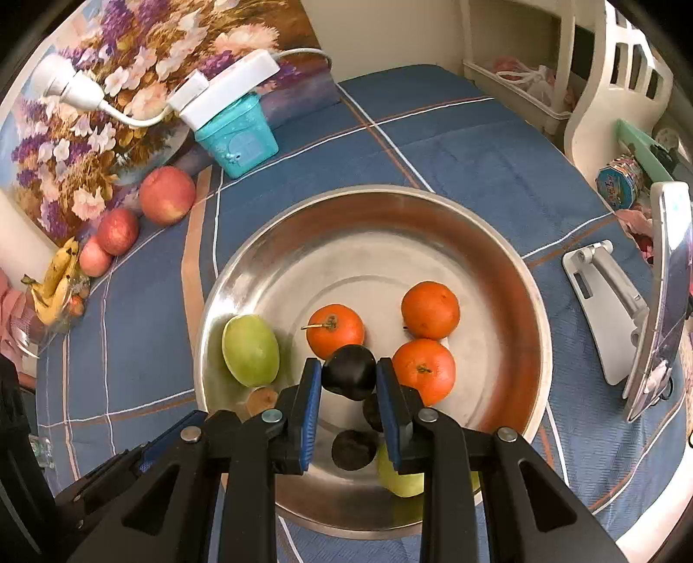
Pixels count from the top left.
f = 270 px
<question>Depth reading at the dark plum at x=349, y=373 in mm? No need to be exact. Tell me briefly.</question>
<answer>That's 117mm.</answer>
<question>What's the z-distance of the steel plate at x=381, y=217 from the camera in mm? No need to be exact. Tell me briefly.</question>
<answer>191mm from the camera.</answer>
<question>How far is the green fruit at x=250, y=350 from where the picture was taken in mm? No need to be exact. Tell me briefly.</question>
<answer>159mm.</answer>
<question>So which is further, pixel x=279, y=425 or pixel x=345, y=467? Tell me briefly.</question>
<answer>That would be pixel x=345, y=467.</answer>
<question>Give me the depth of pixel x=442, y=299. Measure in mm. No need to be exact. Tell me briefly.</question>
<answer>The depth is 144mm.</answer>
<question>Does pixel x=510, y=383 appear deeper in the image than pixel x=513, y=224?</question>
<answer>no</answer>
